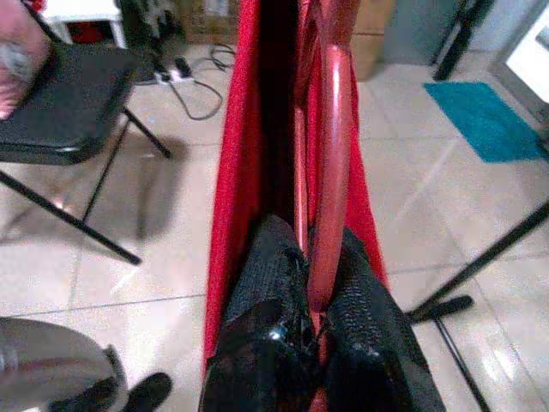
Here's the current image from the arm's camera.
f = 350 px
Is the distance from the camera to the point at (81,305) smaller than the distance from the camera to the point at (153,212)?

yes

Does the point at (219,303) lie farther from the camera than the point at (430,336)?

no

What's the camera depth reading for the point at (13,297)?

83.2 centimetres

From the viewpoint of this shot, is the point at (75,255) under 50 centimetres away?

no

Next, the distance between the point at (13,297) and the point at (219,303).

101.0 centimetres

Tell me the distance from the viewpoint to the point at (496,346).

87.2 centimetres

